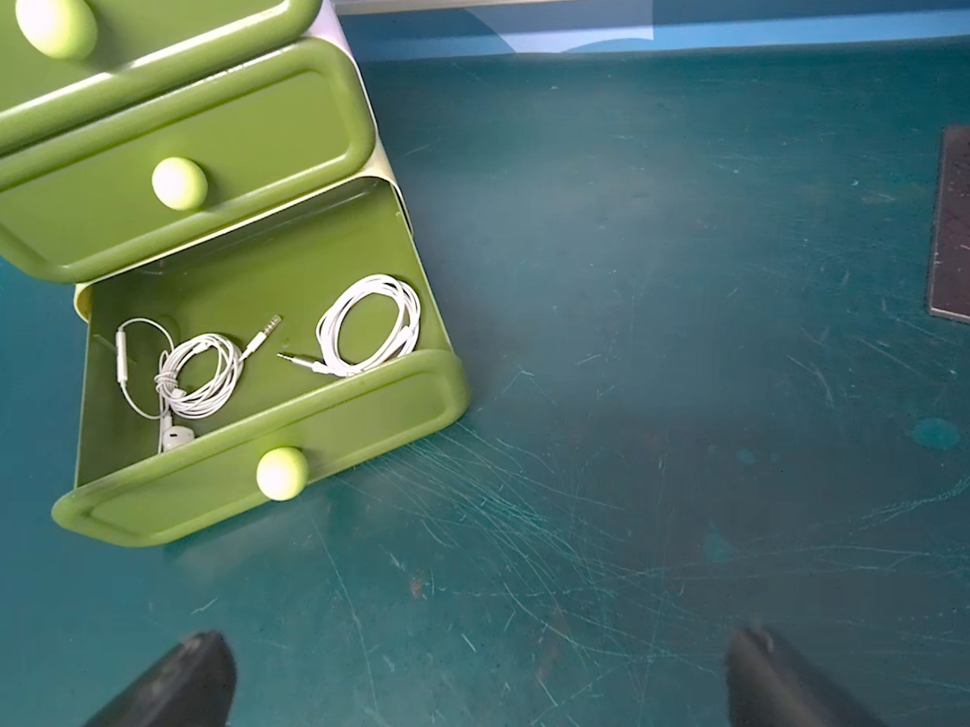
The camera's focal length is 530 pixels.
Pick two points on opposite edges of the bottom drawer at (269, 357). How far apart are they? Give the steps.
Real span ≈ 20.3 cm
Edge pixels: (81, 433), (430, 293)
Span in pixels = √((430 − 81)² + (433 − 293)²) = 376 px
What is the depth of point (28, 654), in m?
0.278
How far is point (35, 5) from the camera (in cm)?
19.0
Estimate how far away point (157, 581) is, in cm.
28.7
